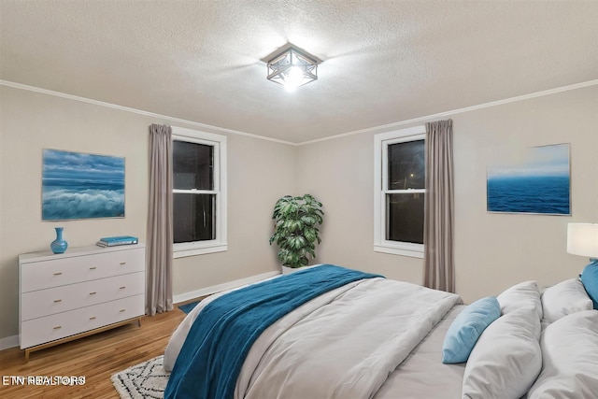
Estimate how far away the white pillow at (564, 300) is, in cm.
157.7
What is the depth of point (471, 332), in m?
1.35
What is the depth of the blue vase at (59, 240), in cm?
268.4
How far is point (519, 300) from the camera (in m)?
1.68
